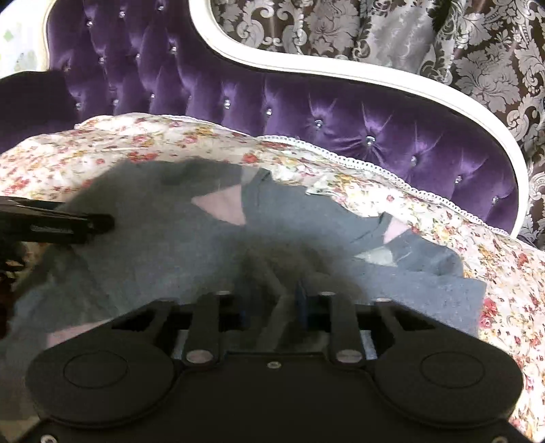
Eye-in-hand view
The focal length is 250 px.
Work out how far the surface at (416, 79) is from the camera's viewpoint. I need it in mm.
338 mm

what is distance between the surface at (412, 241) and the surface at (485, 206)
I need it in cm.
27.1 cm

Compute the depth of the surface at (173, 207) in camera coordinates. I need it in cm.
22.9 cm

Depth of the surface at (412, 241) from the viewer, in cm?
25.5 cm

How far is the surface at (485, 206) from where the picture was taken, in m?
0.359 m

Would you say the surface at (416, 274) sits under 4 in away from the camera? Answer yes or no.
no

